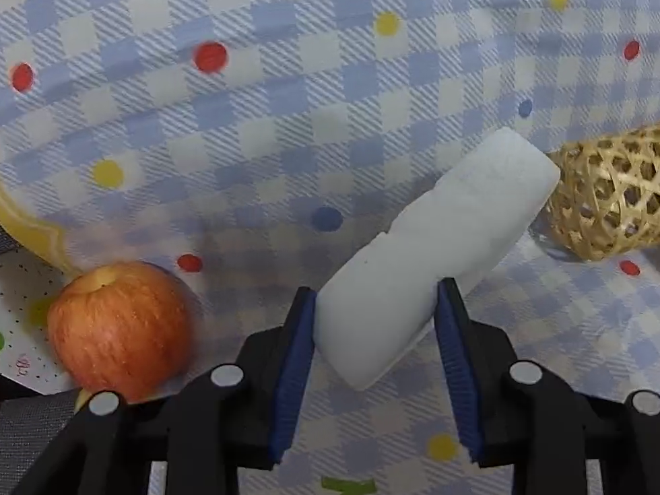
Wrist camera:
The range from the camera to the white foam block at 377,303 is 11.5 centimeters.
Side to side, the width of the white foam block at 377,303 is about 3.2 centimeters.
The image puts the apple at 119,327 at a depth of 15.9 centimeters.
